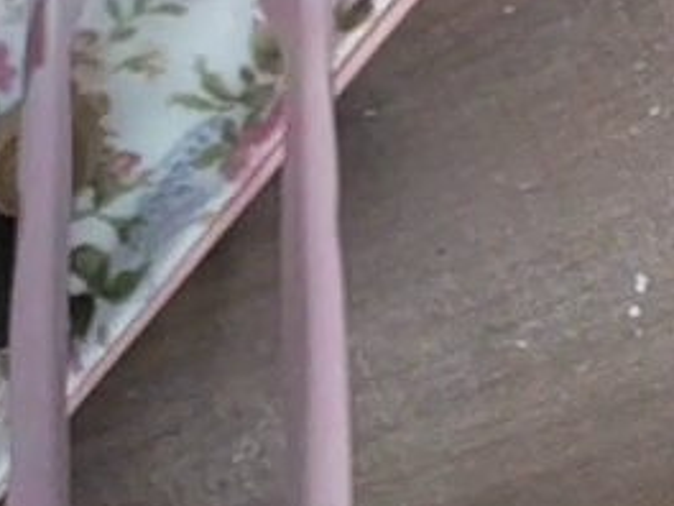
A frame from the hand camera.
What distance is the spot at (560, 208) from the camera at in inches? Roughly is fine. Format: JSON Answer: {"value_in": 7}
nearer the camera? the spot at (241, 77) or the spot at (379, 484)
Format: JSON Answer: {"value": "spot at (241, 77)"}
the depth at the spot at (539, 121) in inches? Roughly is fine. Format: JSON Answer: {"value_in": 7}
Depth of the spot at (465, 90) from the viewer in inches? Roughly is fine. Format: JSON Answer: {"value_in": 7}
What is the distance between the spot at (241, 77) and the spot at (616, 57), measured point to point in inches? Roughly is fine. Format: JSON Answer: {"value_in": 3}
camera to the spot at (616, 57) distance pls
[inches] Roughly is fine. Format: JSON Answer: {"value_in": 7}
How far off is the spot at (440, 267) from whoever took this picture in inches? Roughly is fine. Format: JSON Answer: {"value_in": 7}
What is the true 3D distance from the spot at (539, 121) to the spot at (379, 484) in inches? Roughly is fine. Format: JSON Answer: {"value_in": 3}
